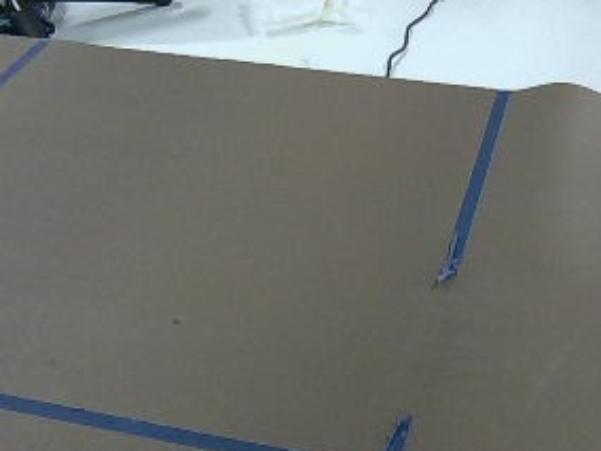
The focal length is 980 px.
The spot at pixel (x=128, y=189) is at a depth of 68.1 cm.
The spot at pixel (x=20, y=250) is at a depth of 63.0 cm.
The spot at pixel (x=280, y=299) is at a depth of 57.9 cm.
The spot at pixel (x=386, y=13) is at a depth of 115.2 cm.
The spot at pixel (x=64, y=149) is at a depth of 72.9 cm.
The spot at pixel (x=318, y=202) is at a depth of 65.9 cm.
